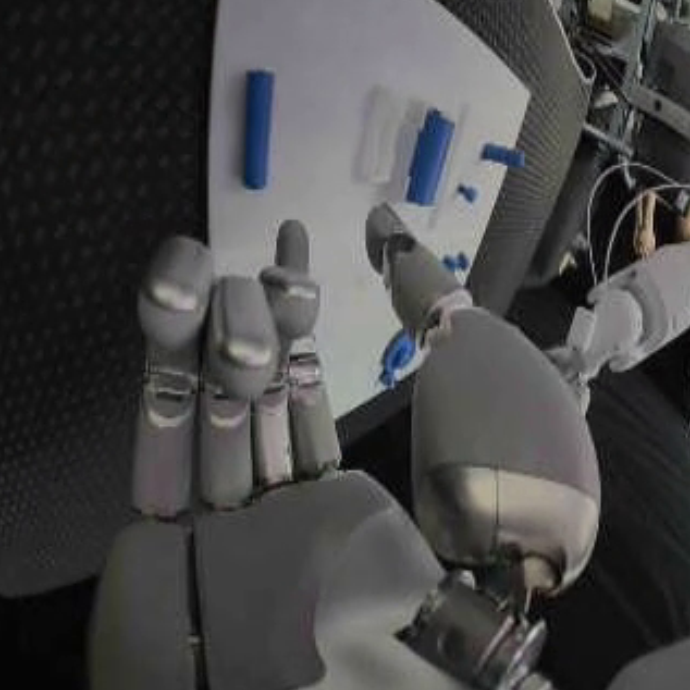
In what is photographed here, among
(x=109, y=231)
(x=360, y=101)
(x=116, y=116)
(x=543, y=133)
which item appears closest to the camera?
(x=116, y=116)

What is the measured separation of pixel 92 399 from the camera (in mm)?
160

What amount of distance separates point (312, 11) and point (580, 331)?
43.3 cm

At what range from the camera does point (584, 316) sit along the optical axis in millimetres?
332

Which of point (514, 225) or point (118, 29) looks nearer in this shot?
point (118, 29)

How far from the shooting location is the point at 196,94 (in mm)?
114

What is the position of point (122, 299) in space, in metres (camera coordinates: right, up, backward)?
(-0.133, 0.019, -0.145)

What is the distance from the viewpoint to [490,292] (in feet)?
1.945

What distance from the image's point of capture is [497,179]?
1.138 feet

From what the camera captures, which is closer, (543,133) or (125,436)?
(125,436)

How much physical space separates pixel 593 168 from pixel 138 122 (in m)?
1.740

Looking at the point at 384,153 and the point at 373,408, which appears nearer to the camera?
the point at 384,153

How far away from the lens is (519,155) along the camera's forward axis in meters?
0.244

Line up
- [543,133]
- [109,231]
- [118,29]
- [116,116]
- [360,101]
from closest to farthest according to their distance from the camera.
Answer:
[118,29]
[116,116]
[109,231]
[360,101]
[543,133]

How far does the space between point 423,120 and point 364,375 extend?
0.256m

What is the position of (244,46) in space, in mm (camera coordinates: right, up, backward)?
(-51, 120, -112)

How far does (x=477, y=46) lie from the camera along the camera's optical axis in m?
0.200

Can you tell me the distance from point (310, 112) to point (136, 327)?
157 mm

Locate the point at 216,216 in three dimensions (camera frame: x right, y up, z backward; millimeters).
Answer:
(-76, 59, -155)

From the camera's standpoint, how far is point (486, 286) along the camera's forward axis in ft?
1.801

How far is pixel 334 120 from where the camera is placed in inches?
6.64

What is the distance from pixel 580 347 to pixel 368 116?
37.2cm

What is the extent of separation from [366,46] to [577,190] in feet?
5.096
